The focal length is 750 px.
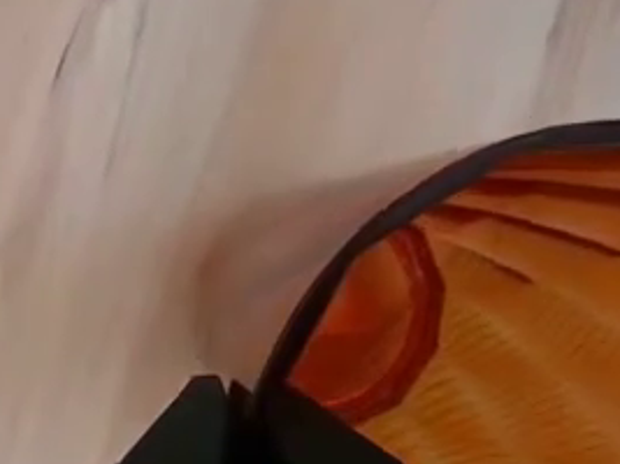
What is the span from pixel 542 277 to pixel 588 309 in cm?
1.0

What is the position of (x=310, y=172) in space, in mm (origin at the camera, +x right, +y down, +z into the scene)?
(-1, -16, 213)

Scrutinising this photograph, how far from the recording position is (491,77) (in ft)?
0.774

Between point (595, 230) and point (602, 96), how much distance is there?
0.117 meters

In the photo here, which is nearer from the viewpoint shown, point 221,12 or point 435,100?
point 221,12

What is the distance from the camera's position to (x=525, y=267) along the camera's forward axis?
0.499 feet

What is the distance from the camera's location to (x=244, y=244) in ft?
0.673

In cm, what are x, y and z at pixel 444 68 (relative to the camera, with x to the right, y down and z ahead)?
(3.7, -4.6, 23.0)

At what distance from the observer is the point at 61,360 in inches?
7.29

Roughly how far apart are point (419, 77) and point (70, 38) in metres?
0.099

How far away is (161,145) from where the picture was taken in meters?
0.196

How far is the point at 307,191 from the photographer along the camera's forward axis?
213mm

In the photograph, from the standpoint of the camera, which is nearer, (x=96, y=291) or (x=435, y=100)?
(x=96, y=291)

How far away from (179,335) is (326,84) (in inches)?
3.15

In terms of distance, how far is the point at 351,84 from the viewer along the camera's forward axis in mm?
218

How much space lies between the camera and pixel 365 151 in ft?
0.721

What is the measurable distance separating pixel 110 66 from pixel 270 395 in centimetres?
12.4

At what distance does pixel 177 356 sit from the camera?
0.648 ft

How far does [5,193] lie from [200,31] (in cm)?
6.7

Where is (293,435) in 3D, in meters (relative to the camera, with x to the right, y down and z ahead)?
(-0.002, 0.023, 0.083)
